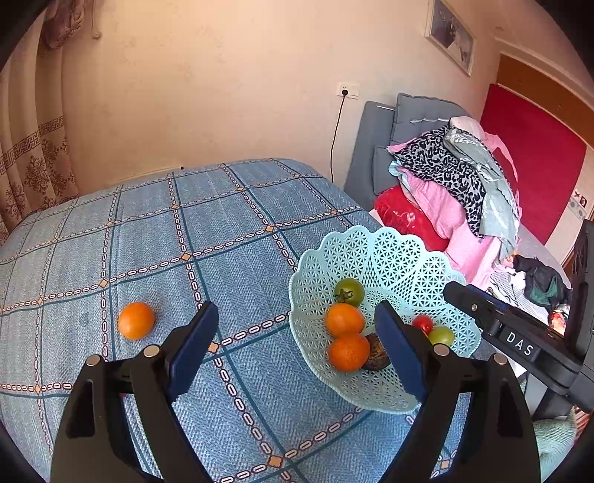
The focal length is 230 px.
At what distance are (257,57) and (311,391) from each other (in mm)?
1206

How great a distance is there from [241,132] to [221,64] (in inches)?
14.92

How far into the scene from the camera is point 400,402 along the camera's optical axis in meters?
0.141

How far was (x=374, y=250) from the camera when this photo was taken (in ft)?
0.917

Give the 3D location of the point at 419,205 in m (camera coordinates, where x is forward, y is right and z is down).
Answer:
(1.185, 0.733, -0.223)

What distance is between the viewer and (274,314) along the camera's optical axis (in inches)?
9.37

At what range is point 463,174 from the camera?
3.074 feet

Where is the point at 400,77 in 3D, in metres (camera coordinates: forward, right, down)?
(1.200, 0.771, -1.207)

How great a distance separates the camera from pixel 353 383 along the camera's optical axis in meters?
0.171

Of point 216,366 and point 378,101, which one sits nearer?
point 216,366

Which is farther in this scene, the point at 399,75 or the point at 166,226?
the point at 399,75

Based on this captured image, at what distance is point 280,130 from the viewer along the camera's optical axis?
114.0 cm

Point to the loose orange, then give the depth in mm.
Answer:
(136, 320), 174 mm

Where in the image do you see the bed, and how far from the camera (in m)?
(156, 230), 0.300 m

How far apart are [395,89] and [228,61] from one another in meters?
1.187

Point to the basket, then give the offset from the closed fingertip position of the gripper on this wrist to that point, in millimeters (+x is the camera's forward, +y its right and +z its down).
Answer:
[375, 249], offset (149, 104, -27)

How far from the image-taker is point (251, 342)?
0.211 metres

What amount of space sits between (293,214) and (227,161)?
0.904 metres

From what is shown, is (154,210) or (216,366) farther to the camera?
(154,210)

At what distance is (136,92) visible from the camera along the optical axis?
2.091 ft
